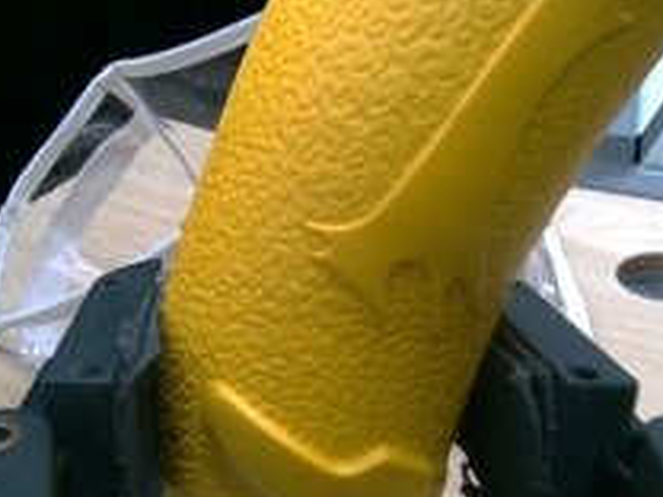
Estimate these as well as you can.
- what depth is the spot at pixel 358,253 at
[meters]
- approx. 0.069 meters
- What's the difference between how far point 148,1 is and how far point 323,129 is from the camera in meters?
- approx. 1.471 meters
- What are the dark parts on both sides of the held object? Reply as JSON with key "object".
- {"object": "gripper fingers"}
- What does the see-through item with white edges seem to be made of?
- It seems to be made of clear plastic.
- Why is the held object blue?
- It isn't blue; it's yellow.
